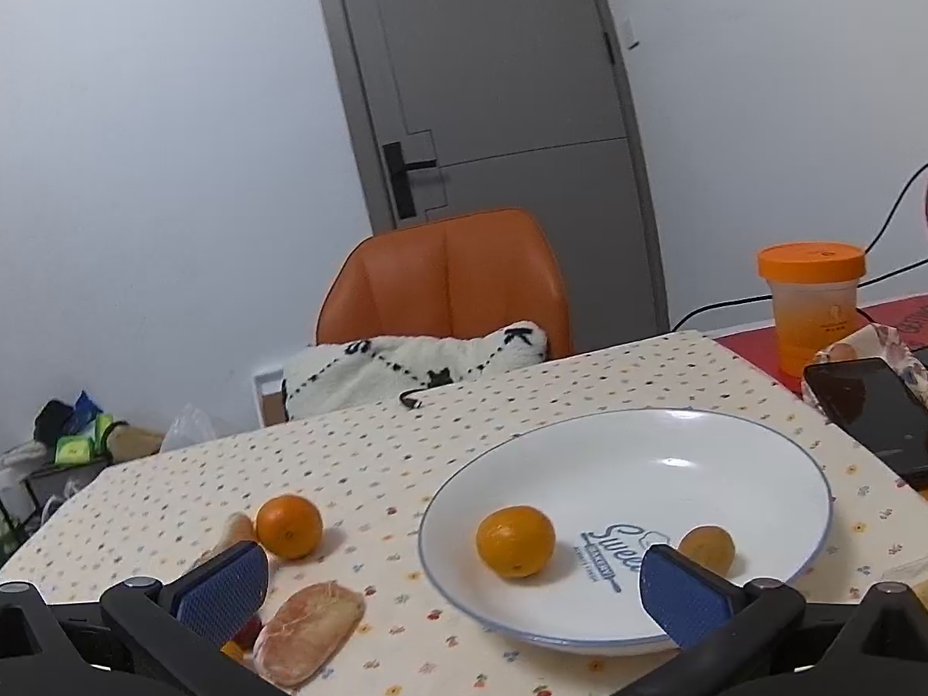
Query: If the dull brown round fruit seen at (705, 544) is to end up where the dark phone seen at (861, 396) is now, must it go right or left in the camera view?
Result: right
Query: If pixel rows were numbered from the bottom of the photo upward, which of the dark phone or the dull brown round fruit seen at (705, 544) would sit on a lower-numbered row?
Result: the dull brown round fruit
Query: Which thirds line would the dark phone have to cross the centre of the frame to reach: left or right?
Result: left
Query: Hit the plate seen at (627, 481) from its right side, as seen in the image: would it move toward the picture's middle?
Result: yes
